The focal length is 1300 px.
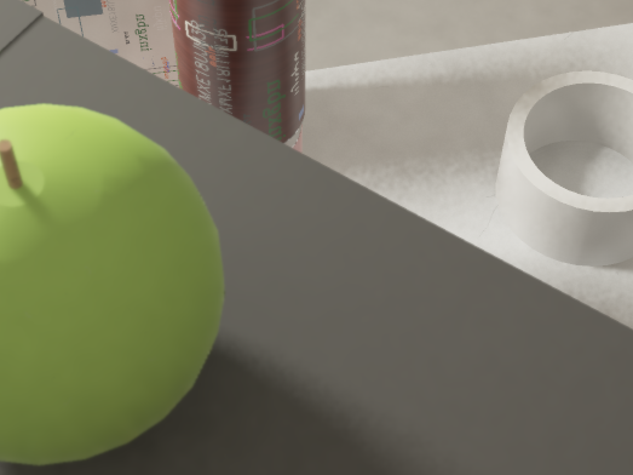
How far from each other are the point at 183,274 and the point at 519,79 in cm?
55.8

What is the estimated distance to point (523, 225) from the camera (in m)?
0.68

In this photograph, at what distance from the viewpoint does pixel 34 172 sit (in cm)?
21.8

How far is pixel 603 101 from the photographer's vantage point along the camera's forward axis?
699mm

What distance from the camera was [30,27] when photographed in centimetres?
32.1

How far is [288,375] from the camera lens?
26.6cm

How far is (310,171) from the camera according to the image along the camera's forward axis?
296 millimetres

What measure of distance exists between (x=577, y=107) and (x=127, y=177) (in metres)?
0.52

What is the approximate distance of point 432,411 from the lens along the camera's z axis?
0.26 metres

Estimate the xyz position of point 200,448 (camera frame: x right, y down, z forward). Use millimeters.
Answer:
(-23, 42, 256)

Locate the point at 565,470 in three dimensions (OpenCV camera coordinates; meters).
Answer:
(0.049, 0.045, 0.254)

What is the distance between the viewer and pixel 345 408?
261 mm

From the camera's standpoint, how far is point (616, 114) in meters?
0.70

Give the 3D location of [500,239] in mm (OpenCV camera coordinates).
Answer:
(97, 1, 690)
